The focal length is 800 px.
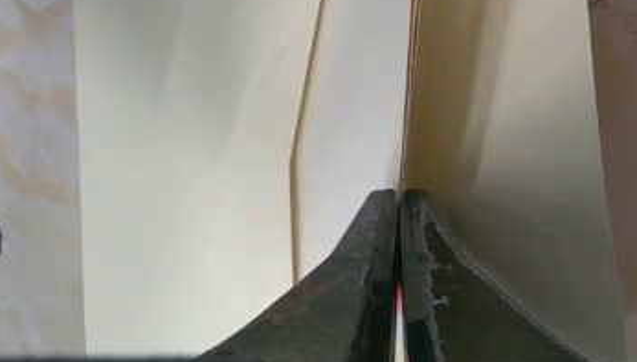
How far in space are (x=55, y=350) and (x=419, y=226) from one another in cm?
21.0

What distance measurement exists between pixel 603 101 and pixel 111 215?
15.7 cm

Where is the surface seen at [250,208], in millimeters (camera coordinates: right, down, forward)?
(-16, 6, 198)

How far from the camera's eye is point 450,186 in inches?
5.97

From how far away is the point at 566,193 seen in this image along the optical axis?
0.136m

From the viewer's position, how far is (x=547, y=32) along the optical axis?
128mm

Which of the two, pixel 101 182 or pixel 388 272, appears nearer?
pixel 388 272

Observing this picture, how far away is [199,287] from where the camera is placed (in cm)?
22.3

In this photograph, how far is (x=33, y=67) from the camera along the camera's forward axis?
0.243 metres

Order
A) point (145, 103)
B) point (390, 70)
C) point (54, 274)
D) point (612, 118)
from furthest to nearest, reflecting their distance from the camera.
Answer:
point (54, 274) > point (145, 103) > point (390, 70) > point (612, 118)

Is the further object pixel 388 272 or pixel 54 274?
pixel 54 274

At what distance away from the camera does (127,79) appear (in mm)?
215

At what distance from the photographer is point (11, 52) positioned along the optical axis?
9.80 inches

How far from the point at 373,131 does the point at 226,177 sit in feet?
0.169

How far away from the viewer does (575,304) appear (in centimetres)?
14.3

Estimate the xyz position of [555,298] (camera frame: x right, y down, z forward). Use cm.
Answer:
(4.4, 2.2, 14.5)

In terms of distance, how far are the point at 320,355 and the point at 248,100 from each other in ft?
0.374

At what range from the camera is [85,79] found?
0.228m

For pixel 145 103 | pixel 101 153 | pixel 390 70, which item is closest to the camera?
pixel 390 70

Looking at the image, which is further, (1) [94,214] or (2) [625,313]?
(1) [94,214]

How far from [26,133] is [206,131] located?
87 mm

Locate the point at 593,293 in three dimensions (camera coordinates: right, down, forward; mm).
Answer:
(50, 20, 140)
